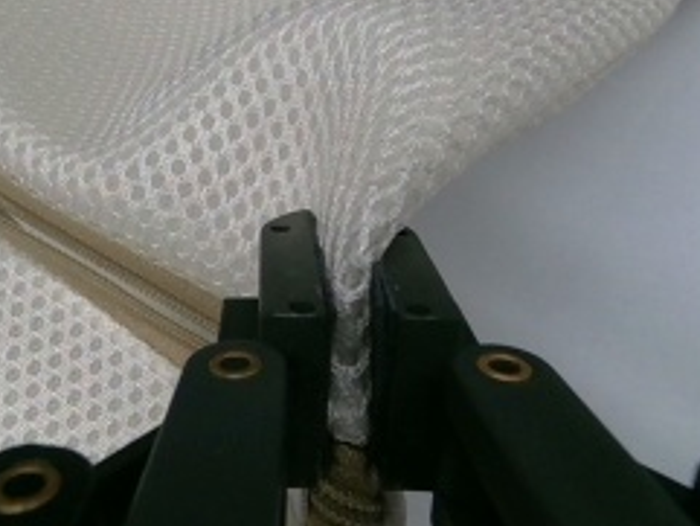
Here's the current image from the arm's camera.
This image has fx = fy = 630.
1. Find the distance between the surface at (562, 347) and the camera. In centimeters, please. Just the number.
17.7
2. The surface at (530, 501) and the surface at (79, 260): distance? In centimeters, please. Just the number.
10.6
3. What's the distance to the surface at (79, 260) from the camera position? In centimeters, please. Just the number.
13.0
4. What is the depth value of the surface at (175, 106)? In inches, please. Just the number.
5.0
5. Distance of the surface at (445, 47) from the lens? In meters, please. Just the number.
0.116
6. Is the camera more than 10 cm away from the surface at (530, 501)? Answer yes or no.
No.
